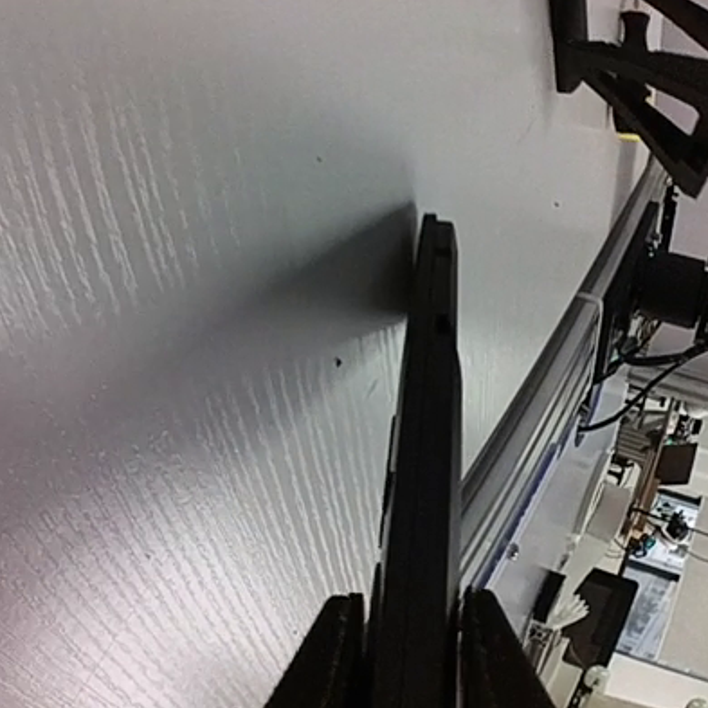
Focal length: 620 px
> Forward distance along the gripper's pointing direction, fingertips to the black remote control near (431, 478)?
About 12 mm, forward only.
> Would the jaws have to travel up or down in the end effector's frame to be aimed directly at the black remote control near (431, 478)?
Go up.
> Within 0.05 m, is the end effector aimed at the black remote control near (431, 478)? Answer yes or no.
Yes
